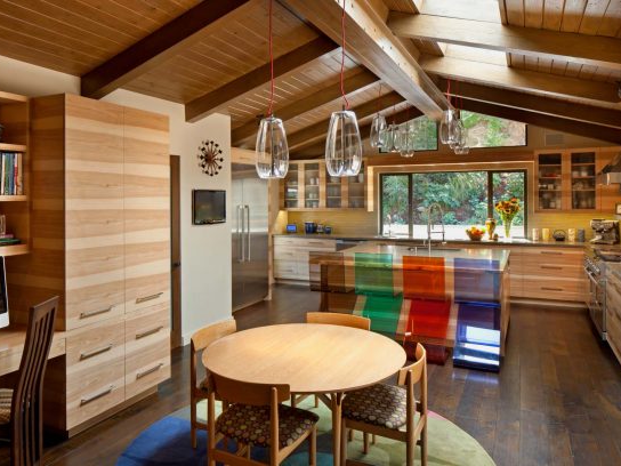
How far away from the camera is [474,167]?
786 cm

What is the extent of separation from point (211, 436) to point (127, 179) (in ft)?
6.79

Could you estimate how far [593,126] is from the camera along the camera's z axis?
6.88m

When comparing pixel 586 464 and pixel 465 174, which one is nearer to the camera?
pixel 586 464

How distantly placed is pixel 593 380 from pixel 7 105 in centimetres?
512

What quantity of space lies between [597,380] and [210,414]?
3496 mm

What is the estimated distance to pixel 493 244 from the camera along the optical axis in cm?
726

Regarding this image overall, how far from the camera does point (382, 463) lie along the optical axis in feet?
9.27

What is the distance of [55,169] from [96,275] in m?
0.77

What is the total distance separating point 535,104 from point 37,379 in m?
6.21

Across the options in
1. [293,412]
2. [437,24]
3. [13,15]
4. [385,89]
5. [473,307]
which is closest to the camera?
[293,412]

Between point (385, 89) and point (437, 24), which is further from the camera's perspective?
point (385, 89)

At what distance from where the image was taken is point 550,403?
367cm

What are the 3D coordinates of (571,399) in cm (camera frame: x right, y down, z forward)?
(206, 131, 375)

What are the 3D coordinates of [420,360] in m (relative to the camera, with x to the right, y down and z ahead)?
(0.57, 0.66, 2.45)

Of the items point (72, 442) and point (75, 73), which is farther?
point (75, 73)

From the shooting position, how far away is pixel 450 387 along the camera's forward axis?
401 cm

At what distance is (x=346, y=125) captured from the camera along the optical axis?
2.22 metres

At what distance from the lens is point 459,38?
3.66 meters

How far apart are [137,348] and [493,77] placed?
4253 mm

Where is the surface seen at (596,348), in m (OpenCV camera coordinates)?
(3.01, 1.22, 5.01)

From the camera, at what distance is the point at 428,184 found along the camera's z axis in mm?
8394

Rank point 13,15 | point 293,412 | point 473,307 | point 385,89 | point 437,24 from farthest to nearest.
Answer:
point 385,89, point 473,307, point 437,24, point 13,15, point 293,412
